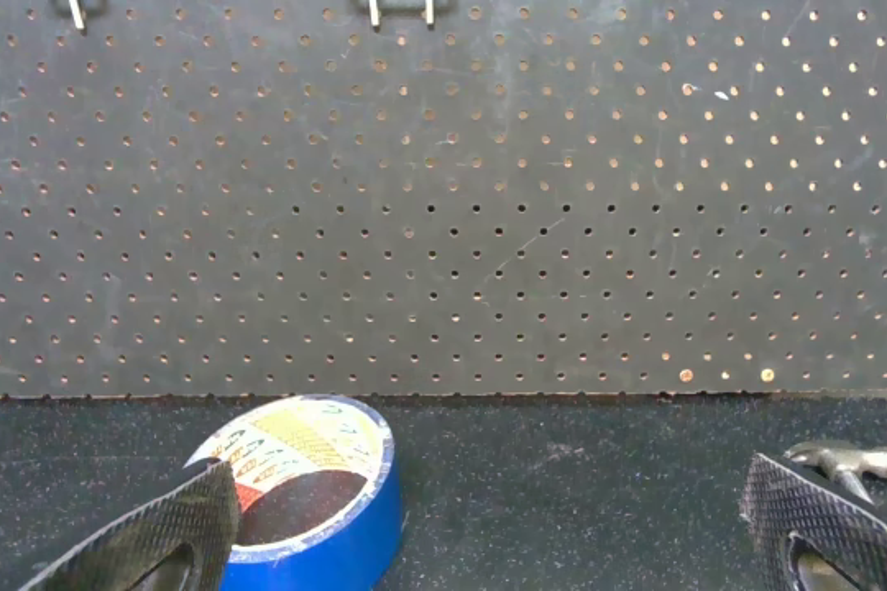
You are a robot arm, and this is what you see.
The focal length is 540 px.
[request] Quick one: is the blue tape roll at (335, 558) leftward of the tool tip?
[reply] yes
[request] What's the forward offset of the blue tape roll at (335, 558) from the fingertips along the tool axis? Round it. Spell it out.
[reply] six centimetres
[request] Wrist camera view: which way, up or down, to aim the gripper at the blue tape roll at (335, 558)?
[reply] down
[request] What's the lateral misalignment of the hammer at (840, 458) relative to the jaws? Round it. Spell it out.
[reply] right eighteen centimetres
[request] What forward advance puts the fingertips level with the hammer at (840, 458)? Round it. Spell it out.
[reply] thirteen centimetres
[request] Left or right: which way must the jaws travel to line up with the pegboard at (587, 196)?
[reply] right
